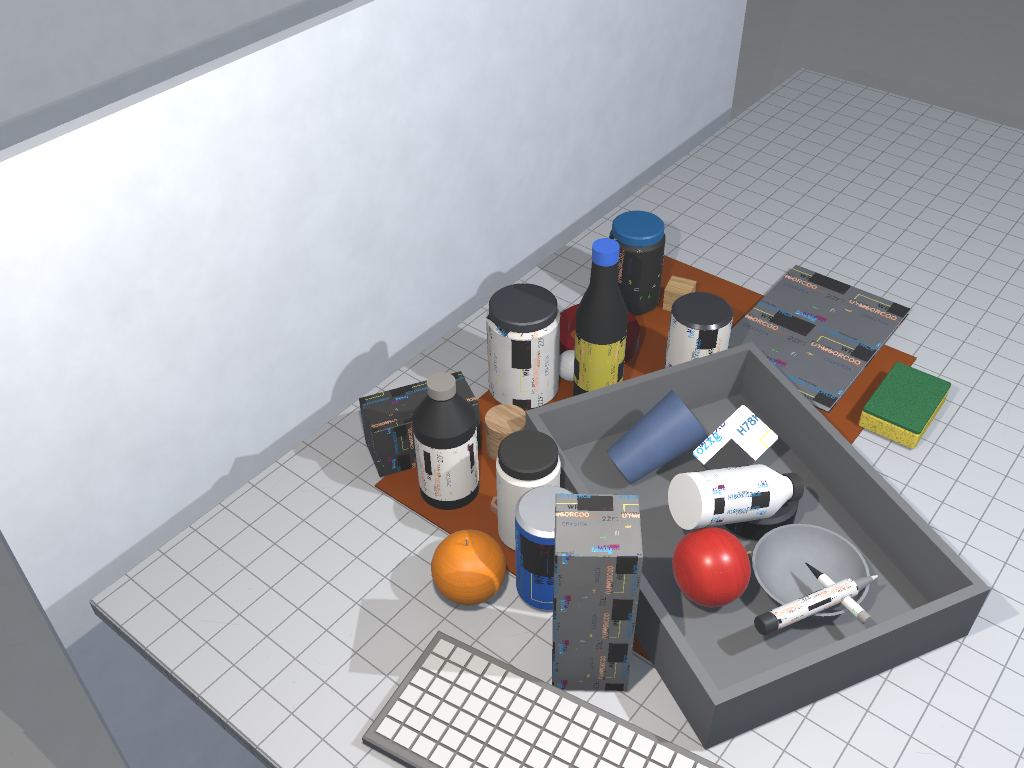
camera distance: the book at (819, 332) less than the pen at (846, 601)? No.
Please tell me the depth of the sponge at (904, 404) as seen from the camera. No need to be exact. Around 1192 mm.
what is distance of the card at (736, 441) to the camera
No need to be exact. Around 1108 mm.
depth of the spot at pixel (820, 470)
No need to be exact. Around 1132 mm.
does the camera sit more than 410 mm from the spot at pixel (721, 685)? Yes.
